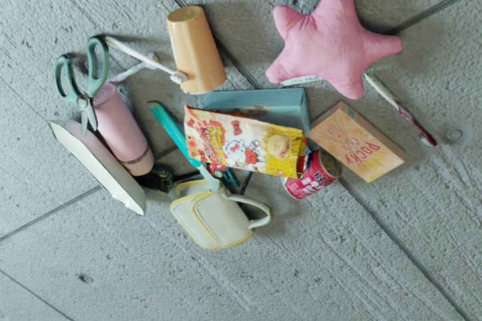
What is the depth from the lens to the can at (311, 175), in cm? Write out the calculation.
Opposite edges: (290, 195), (333, 157)
Physical size across the view ~ 10.3 cm
Size in pixels = sqrt((333 - 290)**2 + (195 - 157)**2) = 57 px
Focal length ~ 610 px
Depth = focal length * physical size / size in pixels = 610 * 10.3 / 57 = 110.2 cm
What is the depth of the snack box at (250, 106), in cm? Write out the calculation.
Opposite edges: (206, 95), (310, 120)
Physical size across the view ~ 18.2 cm
Size in pixels = sqrt((310 - 206)**2 + (120 - 95)**2) = 107 px
Depth = focal length * physical size / size in pixels = 610 * 18.2 / 107 = 103.8 cm
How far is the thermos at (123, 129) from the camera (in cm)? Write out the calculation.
Opposite edges: (98, 91), (146, 173)
Physical size across the view ~ 17.5 cm
Size in pixels = sqrt((146 - 98)**2 + (173 - 91)**2) = 95 px
Depth = focal length * physical size / size in pixels = 610 * 17.5 / 95 = 112.4 cm
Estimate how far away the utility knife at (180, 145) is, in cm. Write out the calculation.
Opposite edges: (151, 101), (217, 189)
Physical size across the view ~ 20.1 cm
Size in pixels = sqrt((217 - 151)**2 + (189 - 101)**2) = 110 px
Depth = focal length * physical size / size in pixels = 610 * 20.1 / 110 = 111.5 cm
